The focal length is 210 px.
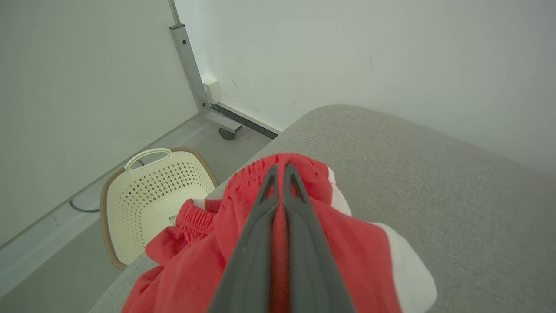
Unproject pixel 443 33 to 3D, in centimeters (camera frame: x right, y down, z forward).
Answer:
(27.6, -22.2, 33.6)

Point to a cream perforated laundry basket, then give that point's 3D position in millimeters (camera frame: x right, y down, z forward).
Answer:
(151, 196), at (-340, 80, 560)

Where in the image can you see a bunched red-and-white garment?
(347,243)

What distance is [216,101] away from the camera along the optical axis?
82.5cm

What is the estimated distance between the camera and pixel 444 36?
338mm

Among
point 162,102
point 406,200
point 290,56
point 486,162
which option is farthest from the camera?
point 162,102

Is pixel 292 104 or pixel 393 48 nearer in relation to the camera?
pixel 393 48

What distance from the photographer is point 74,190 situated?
22.15 inches

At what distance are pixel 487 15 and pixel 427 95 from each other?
144 millimetres

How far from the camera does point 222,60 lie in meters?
0.71

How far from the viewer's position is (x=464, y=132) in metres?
0.40

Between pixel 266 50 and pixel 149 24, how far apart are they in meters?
0.33

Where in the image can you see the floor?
(64, 278)

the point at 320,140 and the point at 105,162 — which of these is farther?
the point at 105,162

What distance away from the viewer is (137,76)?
0.58 metres

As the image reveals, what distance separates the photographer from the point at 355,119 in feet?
1.09

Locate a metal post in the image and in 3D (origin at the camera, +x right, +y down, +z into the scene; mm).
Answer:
(189, 65), at (-293, -331, 684)

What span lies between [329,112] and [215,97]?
59.2cm

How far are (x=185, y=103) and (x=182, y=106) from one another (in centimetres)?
1.7

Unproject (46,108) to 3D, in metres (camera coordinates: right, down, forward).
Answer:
(-0.526, -0.132, 0.448)

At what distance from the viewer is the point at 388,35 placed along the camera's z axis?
386mm
